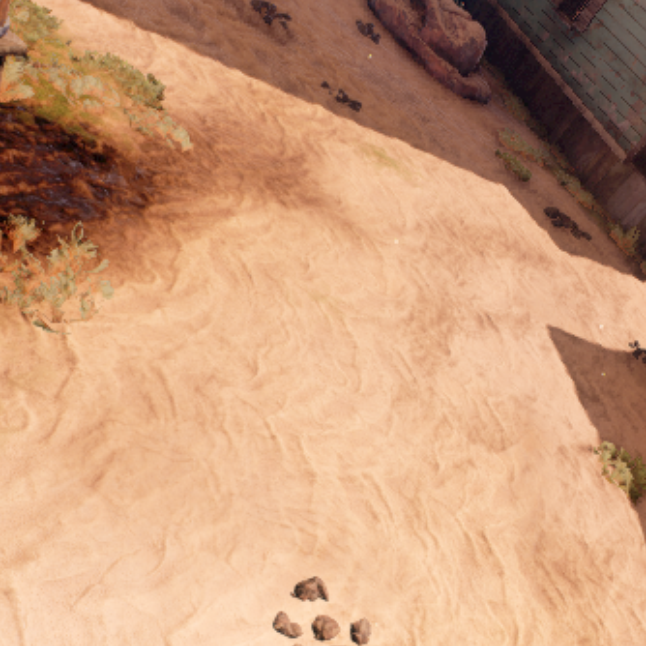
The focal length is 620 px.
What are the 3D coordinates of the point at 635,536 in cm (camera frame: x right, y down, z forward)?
(267, 183, 474)

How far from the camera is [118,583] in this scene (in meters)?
2.79

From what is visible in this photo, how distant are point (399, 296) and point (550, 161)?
8.40 m

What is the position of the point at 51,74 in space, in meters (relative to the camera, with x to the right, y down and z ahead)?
(-1.99, -1.85, 5.48)

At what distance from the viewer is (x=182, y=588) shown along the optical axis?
9.41 feet

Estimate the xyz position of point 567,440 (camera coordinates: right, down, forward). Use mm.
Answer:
(2247, 1073, 5278)

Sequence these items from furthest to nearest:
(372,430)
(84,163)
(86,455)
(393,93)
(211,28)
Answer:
(393,93)
(211,28)
(84,163)
(372,430)
(86,455)

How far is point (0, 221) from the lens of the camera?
419 cm

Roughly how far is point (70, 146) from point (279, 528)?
329 cm

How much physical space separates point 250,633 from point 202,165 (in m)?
4.02

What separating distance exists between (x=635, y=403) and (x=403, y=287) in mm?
3149

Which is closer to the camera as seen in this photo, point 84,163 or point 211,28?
point 84,163

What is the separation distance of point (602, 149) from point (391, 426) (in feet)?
34.0

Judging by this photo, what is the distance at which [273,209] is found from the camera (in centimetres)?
564

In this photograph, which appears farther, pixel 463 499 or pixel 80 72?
pixel 80 72

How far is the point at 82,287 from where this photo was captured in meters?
4.04

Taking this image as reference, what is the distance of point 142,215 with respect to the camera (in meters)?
4.85

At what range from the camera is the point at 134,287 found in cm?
420

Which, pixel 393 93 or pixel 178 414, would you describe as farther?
pixel 393 93

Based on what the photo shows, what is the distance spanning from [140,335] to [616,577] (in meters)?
3.75

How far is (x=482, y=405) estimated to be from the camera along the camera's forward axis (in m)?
5.05

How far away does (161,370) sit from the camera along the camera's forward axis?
12.3 ft

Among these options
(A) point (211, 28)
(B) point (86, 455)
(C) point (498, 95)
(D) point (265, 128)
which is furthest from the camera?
(C) point (498, 95)
